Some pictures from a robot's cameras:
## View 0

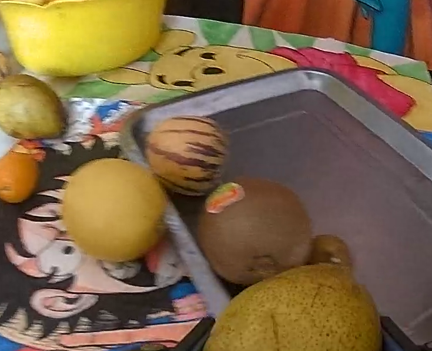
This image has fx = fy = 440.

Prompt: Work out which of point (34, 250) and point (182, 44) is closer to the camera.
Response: Point (34, 250).

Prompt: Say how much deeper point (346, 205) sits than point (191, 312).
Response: 2.2 inches.

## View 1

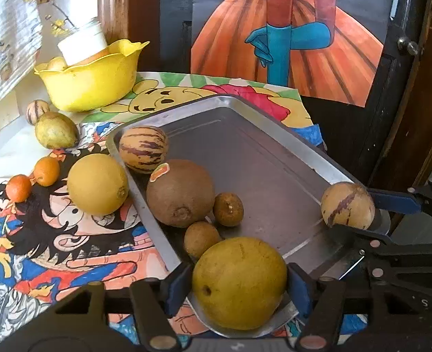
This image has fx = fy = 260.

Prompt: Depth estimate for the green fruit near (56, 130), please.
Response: 11.5 inches.

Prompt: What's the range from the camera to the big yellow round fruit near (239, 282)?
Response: 4.5 inches.

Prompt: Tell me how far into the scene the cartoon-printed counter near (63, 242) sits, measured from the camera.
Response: 7.7 inches.

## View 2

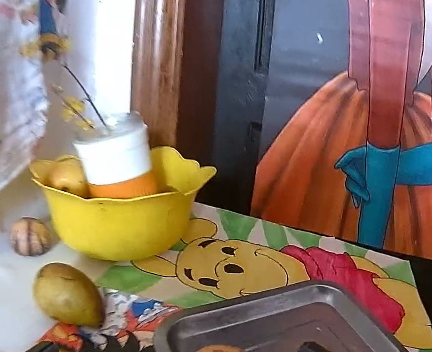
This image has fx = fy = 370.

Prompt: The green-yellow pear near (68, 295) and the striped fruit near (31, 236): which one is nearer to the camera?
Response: The green-yellow pear.

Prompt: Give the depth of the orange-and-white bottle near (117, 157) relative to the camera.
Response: 15.2 inches.

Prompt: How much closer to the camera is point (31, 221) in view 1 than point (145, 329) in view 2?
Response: 3.9 inches.

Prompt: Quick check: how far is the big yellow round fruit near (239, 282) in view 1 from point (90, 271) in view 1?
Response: 5.1 inches.

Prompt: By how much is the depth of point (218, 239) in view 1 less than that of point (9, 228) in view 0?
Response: 3.0 inches.

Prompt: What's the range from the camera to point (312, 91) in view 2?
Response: 27.7 inches.

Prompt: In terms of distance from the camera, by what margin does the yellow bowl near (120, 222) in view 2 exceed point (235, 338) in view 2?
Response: 2.5 inches.

